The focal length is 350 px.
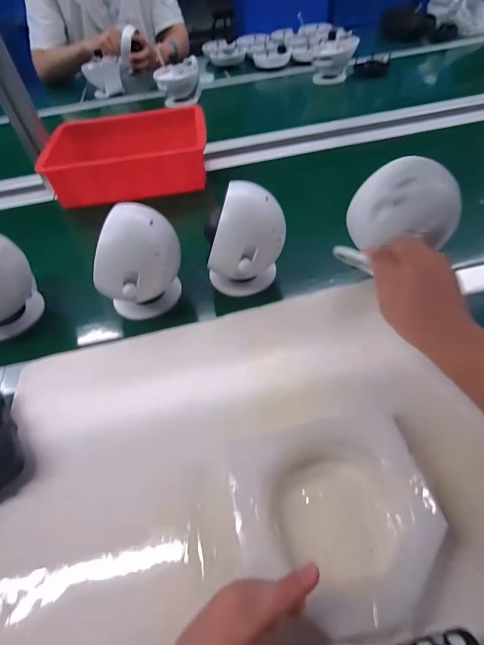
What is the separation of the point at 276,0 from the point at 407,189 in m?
2.230

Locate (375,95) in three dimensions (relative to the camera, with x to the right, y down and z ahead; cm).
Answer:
(49.6, -84.3, 127.8)

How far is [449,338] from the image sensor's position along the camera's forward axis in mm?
329

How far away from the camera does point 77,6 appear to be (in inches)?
42.32

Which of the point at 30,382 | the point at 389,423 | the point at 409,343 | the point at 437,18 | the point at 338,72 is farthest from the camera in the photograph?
the point at 437,18

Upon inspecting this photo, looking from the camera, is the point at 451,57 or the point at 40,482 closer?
the point at 40,482

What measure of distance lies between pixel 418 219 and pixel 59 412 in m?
0.418

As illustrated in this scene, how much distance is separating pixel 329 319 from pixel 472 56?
3.978 ft

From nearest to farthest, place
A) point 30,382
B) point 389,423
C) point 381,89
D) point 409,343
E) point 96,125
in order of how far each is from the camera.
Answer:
point 389,423 < point 409,343 < point 30,382 < point 96,125 < point 381,89

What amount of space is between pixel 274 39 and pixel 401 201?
1.168 metres

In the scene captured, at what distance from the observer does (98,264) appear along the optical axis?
37.6 cm

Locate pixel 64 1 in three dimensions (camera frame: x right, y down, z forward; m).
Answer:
(-0.560, -1.010, 1.055)

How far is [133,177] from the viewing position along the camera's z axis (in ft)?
2.070

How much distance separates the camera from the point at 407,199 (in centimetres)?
34.8

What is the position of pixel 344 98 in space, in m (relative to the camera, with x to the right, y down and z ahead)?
(0.320, -0.704, 1.080)

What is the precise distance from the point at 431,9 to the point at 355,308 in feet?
4.431

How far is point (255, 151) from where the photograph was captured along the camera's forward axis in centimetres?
80.6

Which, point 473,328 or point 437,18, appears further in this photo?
point 437,18

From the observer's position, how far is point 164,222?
40.4 cm

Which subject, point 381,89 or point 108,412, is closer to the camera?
point 108,412

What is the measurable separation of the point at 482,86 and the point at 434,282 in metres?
1.181

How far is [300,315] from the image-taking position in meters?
0.431

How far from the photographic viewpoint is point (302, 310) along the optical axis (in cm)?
43.9
